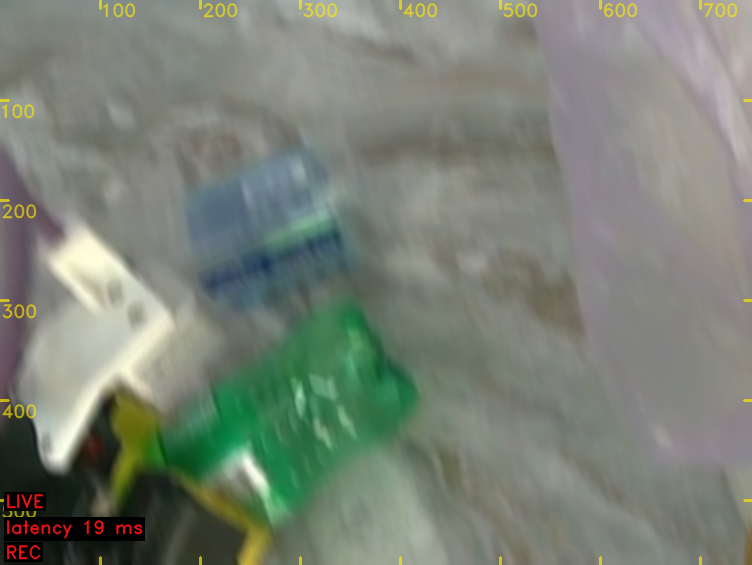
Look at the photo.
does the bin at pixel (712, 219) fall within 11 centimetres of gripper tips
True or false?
True.
